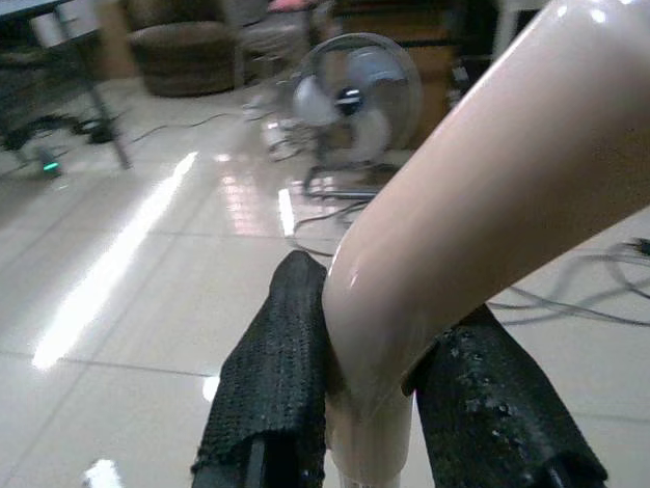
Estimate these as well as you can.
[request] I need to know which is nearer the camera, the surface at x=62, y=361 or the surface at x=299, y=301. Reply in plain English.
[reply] That would be the surface at x=299, y=301.
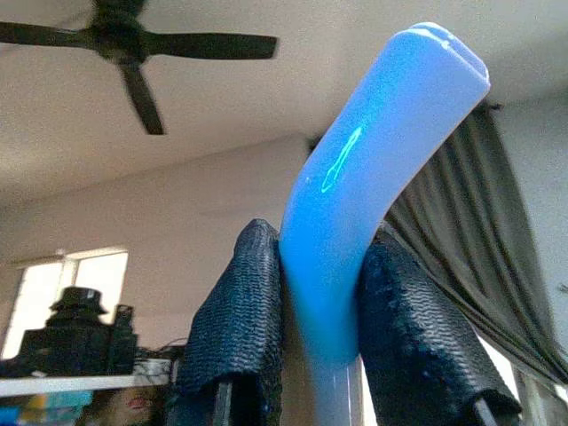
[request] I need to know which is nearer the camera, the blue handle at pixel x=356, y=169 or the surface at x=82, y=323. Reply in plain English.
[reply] That would be the blue handle at pixel x=356, y=169.
